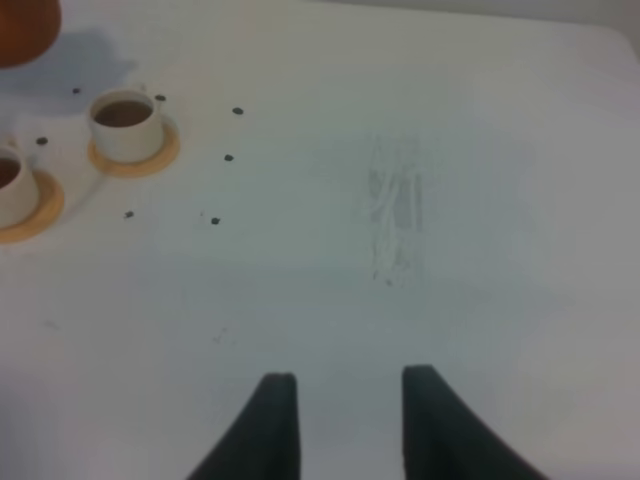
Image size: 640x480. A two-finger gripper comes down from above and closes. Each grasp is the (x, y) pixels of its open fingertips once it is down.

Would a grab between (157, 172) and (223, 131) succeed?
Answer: No

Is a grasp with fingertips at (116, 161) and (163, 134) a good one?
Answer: No

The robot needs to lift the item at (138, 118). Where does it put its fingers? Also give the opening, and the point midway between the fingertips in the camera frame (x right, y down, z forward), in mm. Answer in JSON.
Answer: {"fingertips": [[80, 148], [178, 130]], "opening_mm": 74, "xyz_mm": [-146, -81, 471]}

